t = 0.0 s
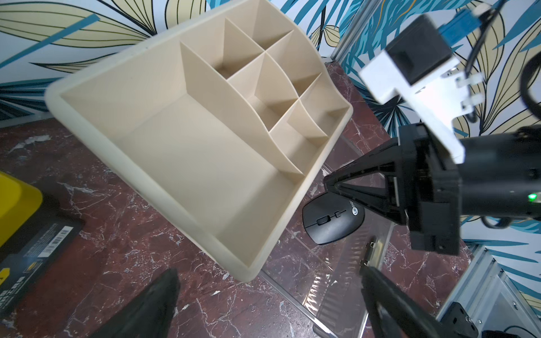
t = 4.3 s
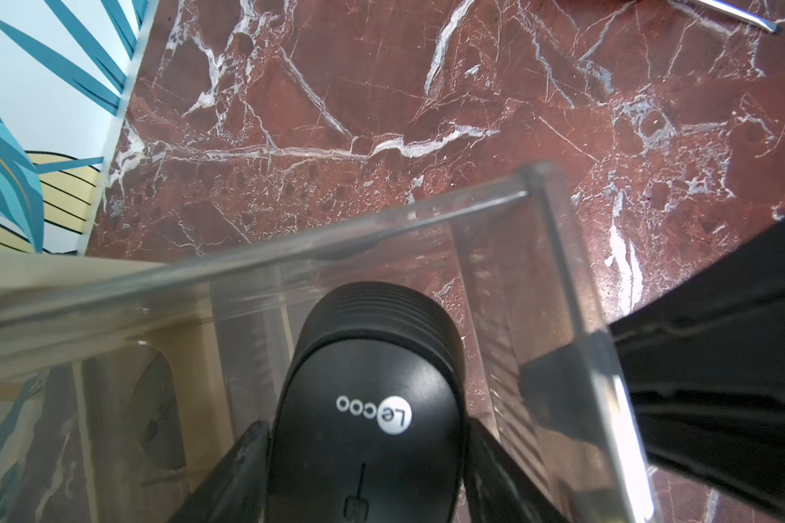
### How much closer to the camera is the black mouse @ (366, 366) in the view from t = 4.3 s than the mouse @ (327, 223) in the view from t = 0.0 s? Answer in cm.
15.3 cm.

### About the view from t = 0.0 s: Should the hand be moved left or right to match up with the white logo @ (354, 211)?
Right.

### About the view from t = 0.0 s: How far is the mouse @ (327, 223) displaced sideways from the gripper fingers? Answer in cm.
7.2 cm to the right.

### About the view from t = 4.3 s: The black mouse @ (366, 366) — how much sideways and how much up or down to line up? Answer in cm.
0.1 cm to the right and 2.6 cm up.

